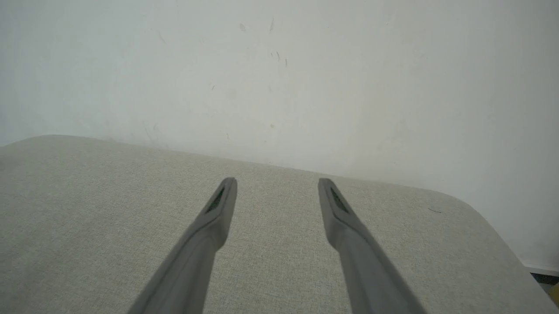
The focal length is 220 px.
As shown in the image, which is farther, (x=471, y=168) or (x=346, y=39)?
(x=471, y=168)

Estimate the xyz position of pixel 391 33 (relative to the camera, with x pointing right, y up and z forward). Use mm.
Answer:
(219, 239, 409)

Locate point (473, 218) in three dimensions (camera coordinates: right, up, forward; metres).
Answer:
(0.353, -0.112, 0.377)

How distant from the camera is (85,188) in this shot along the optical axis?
34.2 centimetres

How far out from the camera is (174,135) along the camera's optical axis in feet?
2.097

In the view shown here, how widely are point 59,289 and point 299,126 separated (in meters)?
0.485

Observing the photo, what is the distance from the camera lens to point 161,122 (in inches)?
24.64

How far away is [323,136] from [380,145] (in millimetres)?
139

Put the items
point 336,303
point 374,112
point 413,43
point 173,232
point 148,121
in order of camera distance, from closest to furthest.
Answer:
point 336,303 → point 173,232 → point 413,43 → point 374,112 → point 148,121

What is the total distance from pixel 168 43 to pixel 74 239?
0.448m

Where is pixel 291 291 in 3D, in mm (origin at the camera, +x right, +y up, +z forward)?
(15, -144, 227)

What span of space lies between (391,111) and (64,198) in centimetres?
62.5

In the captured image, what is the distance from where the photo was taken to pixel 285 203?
351 millimetres

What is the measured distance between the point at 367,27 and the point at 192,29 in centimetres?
37.3

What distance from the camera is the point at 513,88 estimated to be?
16.10 inches

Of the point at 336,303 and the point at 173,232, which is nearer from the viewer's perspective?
the point at 336,303

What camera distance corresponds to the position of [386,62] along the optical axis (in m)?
0.436

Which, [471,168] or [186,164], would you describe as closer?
[186,164]

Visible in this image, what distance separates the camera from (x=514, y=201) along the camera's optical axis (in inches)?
20.69

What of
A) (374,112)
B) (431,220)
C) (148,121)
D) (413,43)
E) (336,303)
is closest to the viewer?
(336,303)

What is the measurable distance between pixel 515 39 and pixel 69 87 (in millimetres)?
1105

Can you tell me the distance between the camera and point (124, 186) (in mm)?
355

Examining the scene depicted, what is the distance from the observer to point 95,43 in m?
0.542
